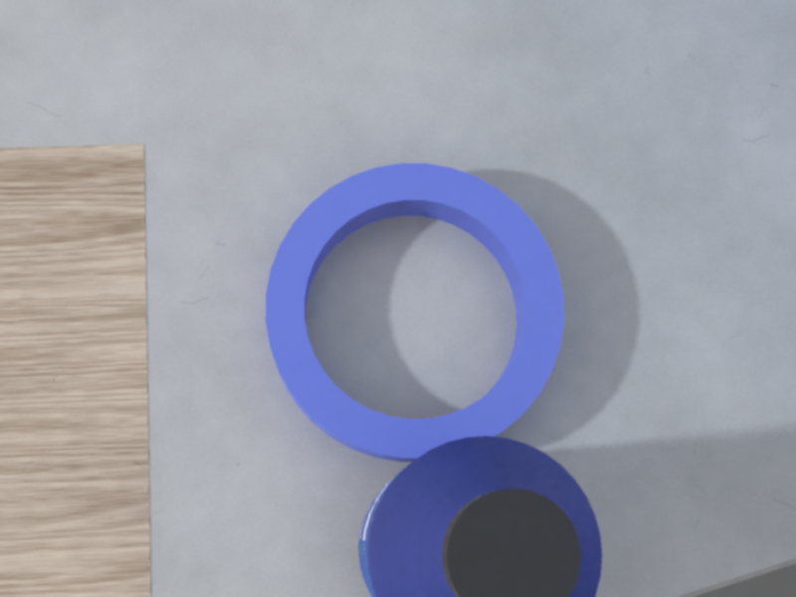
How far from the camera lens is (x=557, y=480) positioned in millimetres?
348

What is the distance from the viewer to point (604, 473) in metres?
0.481

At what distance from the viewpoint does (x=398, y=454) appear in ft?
1.491

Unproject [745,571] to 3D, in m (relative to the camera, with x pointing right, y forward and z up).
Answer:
(0.122, 0.478, -0.096)

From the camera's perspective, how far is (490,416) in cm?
45.8

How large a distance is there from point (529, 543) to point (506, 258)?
187 mm

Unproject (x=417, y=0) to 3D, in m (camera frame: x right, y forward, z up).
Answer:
(0.007, 0.508, 0.111)

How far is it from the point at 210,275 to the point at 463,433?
108mm

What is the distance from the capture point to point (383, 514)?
13.80 inches

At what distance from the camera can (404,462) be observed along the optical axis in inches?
18.82

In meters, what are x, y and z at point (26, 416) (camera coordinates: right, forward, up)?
(-0.130, 0.473, -0.041)

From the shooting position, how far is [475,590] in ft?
0.983

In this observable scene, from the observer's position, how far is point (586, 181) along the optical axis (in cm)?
49.9

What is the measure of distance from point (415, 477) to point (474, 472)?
0.019 meters

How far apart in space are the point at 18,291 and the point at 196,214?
0.224 ft

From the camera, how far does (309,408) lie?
1.494ft

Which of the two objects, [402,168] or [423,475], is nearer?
[423,475]

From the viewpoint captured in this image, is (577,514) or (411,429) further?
(411,429)

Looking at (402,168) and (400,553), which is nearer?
(400,553)

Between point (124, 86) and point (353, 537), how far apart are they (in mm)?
183

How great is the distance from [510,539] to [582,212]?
0.217 meters
